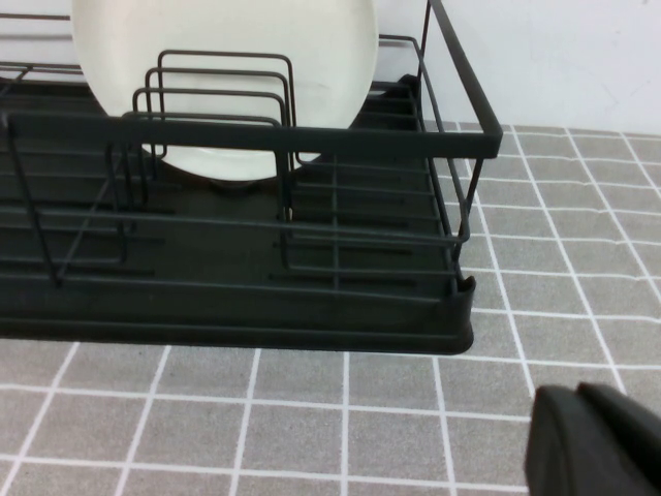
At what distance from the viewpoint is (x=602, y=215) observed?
517 mm

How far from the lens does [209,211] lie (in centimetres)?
47.3

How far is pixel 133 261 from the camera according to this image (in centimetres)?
41.7

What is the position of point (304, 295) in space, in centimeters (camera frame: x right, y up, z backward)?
(-1.6, -2.1, -39.7)

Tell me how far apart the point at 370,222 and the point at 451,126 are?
0.708ft

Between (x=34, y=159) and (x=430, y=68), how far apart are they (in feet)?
1.198

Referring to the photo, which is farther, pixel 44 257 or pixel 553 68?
pixel 553 68

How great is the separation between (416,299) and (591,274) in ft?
0.492

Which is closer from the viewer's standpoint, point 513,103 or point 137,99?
point 137,99

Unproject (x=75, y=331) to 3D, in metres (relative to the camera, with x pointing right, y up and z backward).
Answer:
(-0.151, -0.041, -0.378)

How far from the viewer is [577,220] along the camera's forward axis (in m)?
0.510

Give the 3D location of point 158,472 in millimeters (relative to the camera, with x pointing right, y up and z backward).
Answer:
(-84, -104, -313)

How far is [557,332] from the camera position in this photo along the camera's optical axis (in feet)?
1.340

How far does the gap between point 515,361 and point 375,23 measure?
0.875 feet

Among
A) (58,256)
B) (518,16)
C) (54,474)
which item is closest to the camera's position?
(54,474)

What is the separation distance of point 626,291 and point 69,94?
51.9 centimetres

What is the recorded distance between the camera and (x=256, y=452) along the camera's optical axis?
1.067ft

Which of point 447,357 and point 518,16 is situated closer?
point 447,357

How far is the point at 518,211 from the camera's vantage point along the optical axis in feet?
1.694

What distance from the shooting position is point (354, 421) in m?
0.344

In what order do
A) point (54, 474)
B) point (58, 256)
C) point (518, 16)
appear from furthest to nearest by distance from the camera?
point (518, 16)
point (58, 256)
point (54, 474)

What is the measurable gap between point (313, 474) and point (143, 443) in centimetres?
8.9

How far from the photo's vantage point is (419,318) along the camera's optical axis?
1.280ft
